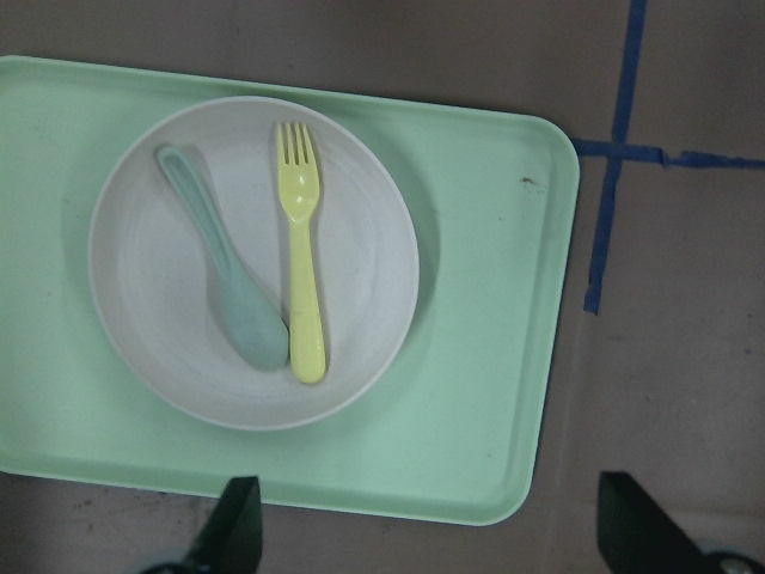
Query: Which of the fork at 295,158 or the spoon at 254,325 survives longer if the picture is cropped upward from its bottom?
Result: the fork
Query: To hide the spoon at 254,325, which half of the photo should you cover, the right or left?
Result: left
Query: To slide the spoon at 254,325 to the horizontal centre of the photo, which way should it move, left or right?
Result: right
